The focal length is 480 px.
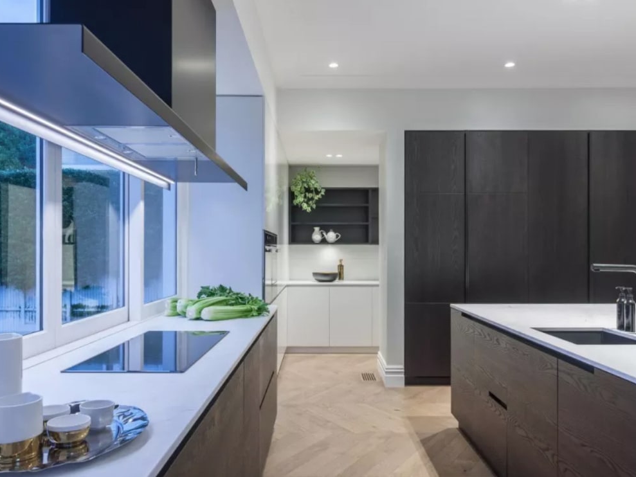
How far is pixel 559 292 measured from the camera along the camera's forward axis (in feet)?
14.1

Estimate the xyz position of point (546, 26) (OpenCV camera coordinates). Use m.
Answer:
(1.54, -1.43, 3.24)

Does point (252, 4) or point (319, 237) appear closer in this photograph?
point (252, 4)

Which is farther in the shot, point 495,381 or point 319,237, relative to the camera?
point 319,237

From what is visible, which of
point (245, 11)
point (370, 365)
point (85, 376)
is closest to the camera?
point (85, 376)

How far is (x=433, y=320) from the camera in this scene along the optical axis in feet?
14.3

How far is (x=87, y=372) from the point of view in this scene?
1405mm

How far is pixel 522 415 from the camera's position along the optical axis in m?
2.11

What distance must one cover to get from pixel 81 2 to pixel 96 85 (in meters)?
0.64

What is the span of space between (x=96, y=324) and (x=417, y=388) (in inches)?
115

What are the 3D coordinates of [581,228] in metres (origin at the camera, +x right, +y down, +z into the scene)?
(2.37, -0.09, 4.33)

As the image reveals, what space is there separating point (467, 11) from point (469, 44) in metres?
0.52

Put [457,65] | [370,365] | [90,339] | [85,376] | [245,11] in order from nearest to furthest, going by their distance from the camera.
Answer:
[85,376], [90,339], [245,11], [457,65], [370,365]

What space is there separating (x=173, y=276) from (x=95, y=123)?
2106mm

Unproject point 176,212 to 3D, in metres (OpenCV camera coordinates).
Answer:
(-0.99, -0.18, 3.40)

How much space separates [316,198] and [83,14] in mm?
4614

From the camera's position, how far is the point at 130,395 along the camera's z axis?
3.88 feet

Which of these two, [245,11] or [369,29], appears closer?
[245,11]

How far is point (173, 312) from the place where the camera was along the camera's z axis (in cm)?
268

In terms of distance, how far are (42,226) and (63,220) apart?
16 centimetres

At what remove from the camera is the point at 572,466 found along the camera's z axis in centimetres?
171

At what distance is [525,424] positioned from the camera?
6.83 ft

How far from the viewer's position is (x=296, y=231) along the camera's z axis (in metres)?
6.40
